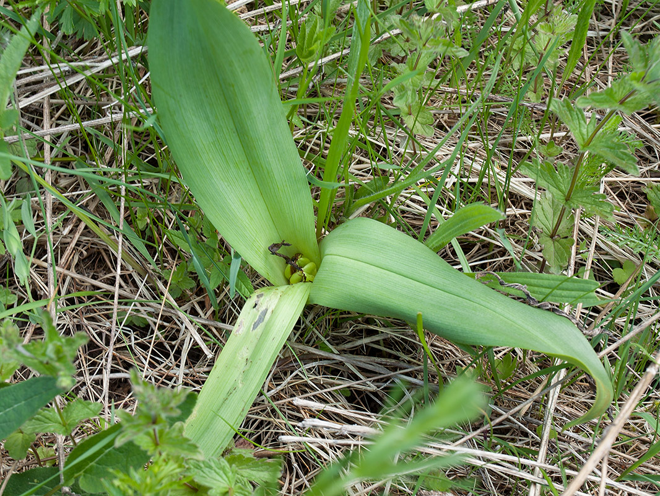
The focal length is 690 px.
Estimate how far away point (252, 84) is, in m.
0.32
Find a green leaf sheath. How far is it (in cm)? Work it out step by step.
Position in the image: (441, 297)
Opposite edges: (322, 247), (608, 374)
Apparent size = √((608 − 322)² + (374 − 247)²) = 313 px
Real size ≈ 14.3 cm
Distance from the camera = focal length × real size ÷ apparent size = 690 × 14.3 ÷ 313 = 31.5 cm
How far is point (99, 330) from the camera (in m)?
0.40
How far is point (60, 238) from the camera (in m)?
0.41
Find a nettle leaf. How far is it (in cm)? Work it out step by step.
Position in the image: (616, 98)
Opposite edges: (577, 100), (647, 97)
Apparent size = √((647 − 577)² + (100 − 97)²) = 70 px
Real size ≈ 3.1 cm
Distance from the camera = focal length × real size ÷ apparent size = 690 × 3.1 ÷ 70 = 30.6 cm
